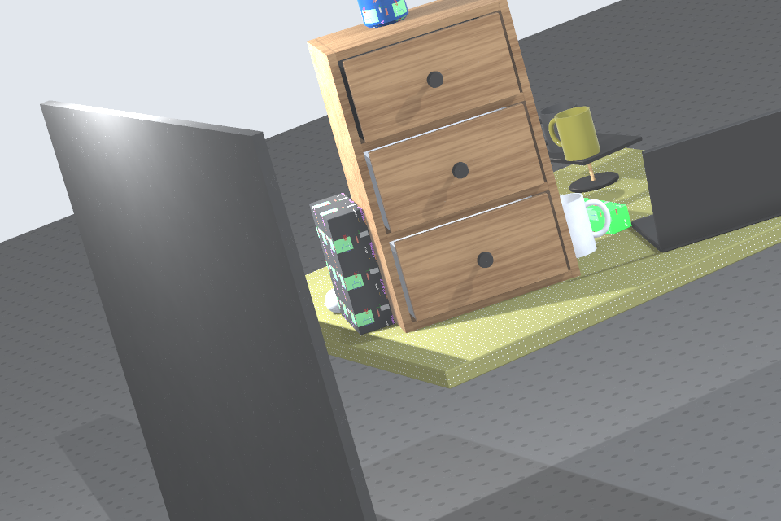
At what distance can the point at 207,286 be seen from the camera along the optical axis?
4963 millimetres

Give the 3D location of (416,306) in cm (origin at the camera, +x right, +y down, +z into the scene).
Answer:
(4.3, 7.6, 504.8)

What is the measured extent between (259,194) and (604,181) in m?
1.163

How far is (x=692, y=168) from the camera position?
5.028 m

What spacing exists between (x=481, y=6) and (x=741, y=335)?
1926 mm

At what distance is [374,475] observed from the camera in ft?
21.275

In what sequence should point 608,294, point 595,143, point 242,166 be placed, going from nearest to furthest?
point 242,166
point 608,294
point 595,143

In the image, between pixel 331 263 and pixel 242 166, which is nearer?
pixel 242 166

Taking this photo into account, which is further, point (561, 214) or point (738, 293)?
point (738, 293)

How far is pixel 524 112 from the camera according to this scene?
5.021 metres

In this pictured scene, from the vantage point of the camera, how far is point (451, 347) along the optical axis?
4918 mm

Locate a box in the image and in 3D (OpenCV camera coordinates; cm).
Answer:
(352, 263), at (-6.4, 0.5, 510.0)

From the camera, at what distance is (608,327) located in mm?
7036

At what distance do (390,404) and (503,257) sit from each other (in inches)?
74.92

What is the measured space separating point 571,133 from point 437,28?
644 mm

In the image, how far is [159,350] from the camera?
5.270 m

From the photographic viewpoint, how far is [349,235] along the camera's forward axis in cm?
508.9

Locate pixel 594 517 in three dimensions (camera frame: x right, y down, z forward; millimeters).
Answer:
(395, 497, 5882)
